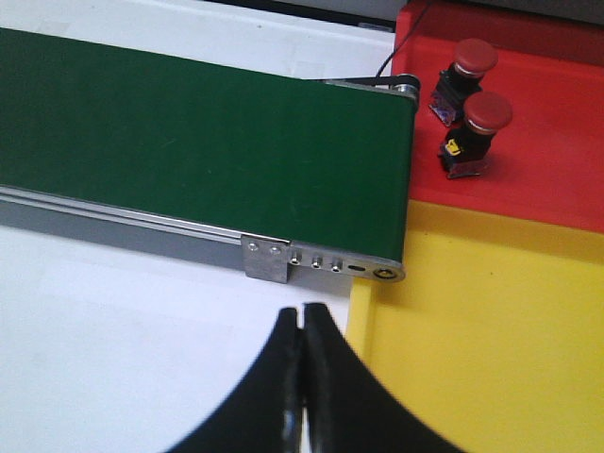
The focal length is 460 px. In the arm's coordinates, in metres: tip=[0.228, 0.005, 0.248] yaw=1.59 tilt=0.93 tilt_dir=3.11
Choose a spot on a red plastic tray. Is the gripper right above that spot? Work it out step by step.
Red plastic tray: at (544, 175)
Where the gripper would land: (290, 452)
Gap right in the picture ≈ 0.237 m
Gap up in the picture ≈ 0.228 m
Picture right, in the arm's axes = (cos(yaw), sin(yaw)) = (cos(1.59), sin(1.59)) = (-0.019, 1.000)
Picture up, in the arm's axes = (-sin(yaw), cos(yaw)) = (-1.000, -0.019)
Move = gap right × picture right + gap up × picture up = 0.237 × (-0.019, 1.000) + 0.228 × (-1.000, -0.019) = (-0.233, 0.233) m
Goal = tip + move = (0.228, 0.005) + (-0.233, 0.233) = (-0.005, 0.238) m
Length of the move = √((-0.233)² + 0.233²) = 0.330 m
Lined up (within 0.02 m)? 0.330 ≥ 0.02, so no
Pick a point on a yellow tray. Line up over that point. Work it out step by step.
Yellow tray: at (487, 342)
Where the gripper would land: (290, 452)
Gap right in the picture ≈ 0.150 m
Gap up in the picture ≈ 0.073 m
Picture right, in the arm's axes = (cos(yaw), sin(yaw)) = (cos(1.59), sin(1.59)) = (-0.019, 1.000)
Picture up, in the arm's axes = (-sin(yaw), cos(yaw)) = (-1.000, -0.019)
Move = gap right × picture right + gap up × picture up = 0.150 × (-0.019, 1.000) + 0.073 × (-1.000, -0.019) = (-0.076, 0.149) m
Goal = tip + move = (0.228, 0.005) + (-0.076, 0.149) = (0.152, 0.154) m
Length of the move = √((-0.076)² + 0.149²) = 0.167 m
Lined up already (within 0.02 m)? 0.167 ≥ 0.02, so no
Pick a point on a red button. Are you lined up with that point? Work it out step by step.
Red button: at (475, 54)
Where the gripper would land: (290, 452)
Gap right in the picture ≈ 0.159 m
Gap up in the picture ≈ 0.297 m
Picture right, in the arm's axes = (cos(yaw), sin(yaw)) = (cos(1.59), sin(1.59)) = (-0.019, 1.000)
Picture up, in the arm's axes = (-sin(yaw), cos(yaw)) = (-1.000, -0.019)
Move = gap right × picture right + gap up × picture up = 0.159 × (-0.019, 1.000) + 0.297 × (-1.000, -0.019) = (-0.300, 0.153) m
Goal = tip + move = (0.228, 0.005) + (-0.300, 0.153) = (-0.072, 0.158) m
Length of the move = √((-0.300)² + 0.153²) = 0.337 m
Lined up (within 0.02 m)? 0.337 ≥ 0.02, so no
